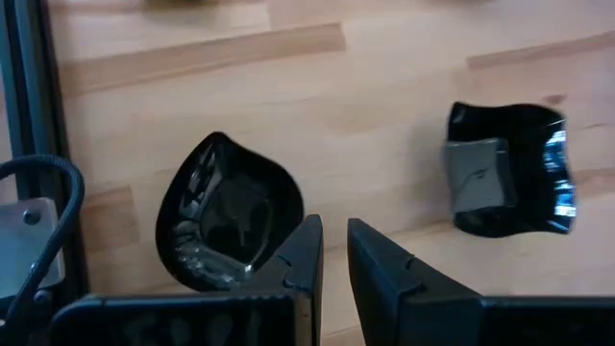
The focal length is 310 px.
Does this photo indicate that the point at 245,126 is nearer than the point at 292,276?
No

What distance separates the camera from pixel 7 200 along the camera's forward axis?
17.9 centimetres

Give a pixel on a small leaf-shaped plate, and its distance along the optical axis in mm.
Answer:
(230, 223), 201 mm

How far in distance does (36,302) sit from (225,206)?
0.368 ft

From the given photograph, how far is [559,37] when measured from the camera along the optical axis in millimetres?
260

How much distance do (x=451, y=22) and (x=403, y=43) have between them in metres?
0.05

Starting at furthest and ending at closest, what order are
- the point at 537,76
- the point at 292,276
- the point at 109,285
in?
the point at 537,76 → the point at 109,285 → the point at 292,276

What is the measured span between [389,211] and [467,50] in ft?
0.48

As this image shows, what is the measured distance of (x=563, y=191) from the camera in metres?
0.21

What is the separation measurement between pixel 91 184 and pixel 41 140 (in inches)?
1.46

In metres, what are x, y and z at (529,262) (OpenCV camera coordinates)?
(0.166, 0.066, 0.233)

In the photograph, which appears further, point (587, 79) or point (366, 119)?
point (587, 79)

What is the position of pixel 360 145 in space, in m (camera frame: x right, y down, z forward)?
(0.037, -0.022, 0.229)

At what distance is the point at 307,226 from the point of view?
0.310 ft

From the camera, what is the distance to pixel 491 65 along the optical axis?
25.0 centimetres

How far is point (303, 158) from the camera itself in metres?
0.22

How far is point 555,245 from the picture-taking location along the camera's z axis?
237 mm

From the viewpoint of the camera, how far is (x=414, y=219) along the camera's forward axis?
227 mm
